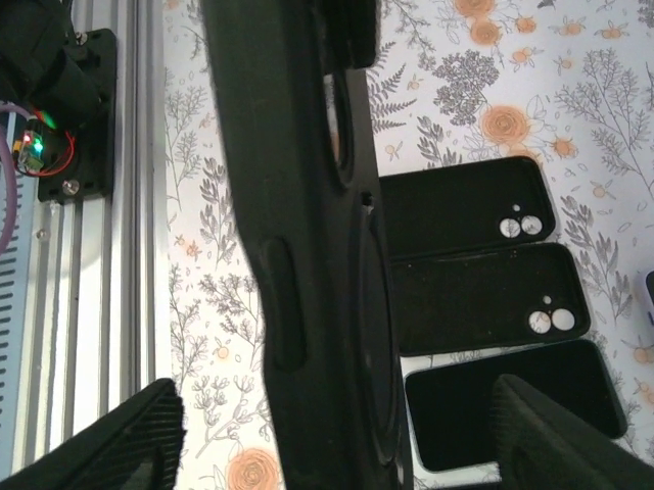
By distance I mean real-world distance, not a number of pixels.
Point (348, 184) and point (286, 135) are 1.8 centimeters apart.
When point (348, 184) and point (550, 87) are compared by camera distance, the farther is point (550, 87).
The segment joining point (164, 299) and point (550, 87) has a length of 39.6 centimeters.
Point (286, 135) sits 5.2 centimeters from the camera.
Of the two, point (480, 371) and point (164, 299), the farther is point (164, 299).
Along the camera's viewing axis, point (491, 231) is 35.8 centimeters out.
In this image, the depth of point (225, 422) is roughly 34.0 centimeters.
